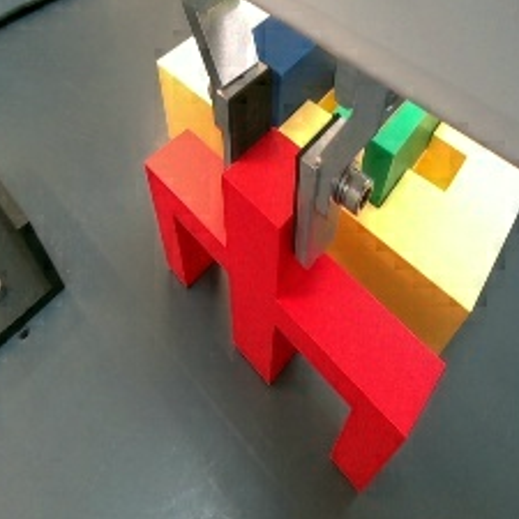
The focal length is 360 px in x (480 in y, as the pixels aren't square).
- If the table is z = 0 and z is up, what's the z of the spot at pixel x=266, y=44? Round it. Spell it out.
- eight centimetres
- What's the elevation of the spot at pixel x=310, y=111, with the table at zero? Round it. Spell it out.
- five centimetres
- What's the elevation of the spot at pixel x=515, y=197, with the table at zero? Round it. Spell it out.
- five centimetres
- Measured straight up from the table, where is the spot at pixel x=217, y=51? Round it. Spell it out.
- twelve centimetres
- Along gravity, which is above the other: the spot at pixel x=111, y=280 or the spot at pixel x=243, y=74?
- the spot at pixel x=243, y=74
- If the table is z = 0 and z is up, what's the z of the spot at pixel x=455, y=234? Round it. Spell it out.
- five centimetres
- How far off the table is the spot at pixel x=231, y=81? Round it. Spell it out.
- twelve centimetres
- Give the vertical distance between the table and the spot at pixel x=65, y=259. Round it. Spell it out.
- zero centimetres
